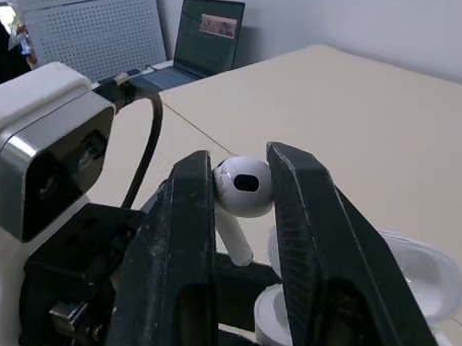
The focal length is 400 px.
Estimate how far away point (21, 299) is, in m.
0.138
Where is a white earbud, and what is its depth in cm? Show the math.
Pixel: (243, 178)
Edges: (241, 156), (246, 264)
Span in the image = sqrt((246 - 241)^2 + (264 - 156)^2) = 108 px
Actual span ≈ 2.9 cm
Depth = focal length * actual span / span in the image = 400 * 2.9 / 108 = 10.7 cm
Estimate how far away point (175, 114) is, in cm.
62.1
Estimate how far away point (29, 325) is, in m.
0.136
